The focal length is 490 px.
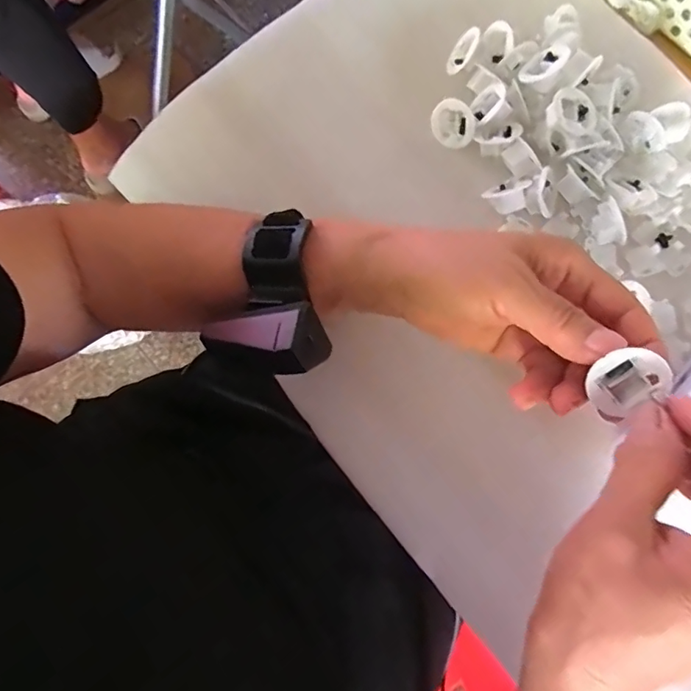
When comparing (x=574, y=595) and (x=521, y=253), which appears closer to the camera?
(x=574, y=595)

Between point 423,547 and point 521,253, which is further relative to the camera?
point 423,547

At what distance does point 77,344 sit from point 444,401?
0.25 metres

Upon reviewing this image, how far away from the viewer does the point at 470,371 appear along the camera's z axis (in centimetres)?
33.0

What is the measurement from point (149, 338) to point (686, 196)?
98.3 centimetres

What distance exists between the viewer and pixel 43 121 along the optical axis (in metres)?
1.12

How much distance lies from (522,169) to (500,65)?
82mm

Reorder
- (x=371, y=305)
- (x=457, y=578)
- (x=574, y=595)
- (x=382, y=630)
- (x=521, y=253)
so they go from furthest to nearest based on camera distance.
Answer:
(x=382, y=630) → (x=457, y=578) → (x=371, y=305) → (x=521, y=253) → (x=574, y=595)

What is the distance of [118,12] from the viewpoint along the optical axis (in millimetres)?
1238

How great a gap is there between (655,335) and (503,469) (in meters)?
0.14

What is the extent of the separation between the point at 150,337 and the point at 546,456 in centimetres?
93.4

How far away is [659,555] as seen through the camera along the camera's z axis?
0.17 m

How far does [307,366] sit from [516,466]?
160 millimetres

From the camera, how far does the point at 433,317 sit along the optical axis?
264 mm

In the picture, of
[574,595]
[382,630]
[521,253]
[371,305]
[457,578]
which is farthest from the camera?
[382,630]

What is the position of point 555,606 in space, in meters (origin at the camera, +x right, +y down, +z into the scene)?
(0.080, 0.099, 0.188)

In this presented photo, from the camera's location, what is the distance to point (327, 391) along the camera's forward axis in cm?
32.9

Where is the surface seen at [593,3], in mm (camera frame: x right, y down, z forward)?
(186, -257, 353)

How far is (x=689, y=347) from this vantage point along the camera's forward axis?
0.31 meters

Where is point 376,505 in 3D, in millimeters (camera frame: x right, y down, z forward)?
(21, 106, 328)

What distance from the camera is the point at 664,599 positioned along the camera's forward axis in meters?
0.16

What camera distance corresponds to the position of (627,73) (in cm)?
34.3
